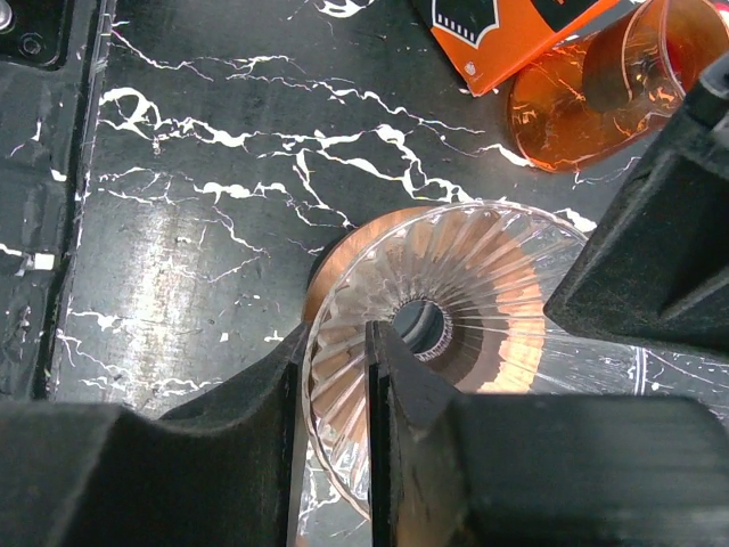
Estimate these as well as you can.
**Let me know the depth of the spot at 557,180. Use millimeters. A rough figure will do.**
338 mm

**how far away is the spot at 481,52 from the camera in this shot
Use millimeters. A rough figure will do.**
281 mm

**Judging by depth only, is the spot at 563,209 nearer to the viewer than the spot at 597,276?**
no

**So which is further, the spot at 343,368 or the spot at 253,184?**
the spot at 253,184

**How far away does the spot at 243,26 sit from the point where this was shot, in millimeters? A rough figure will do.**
287 mm

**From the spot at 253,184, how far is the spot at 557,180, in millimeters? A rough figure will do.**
224 mm

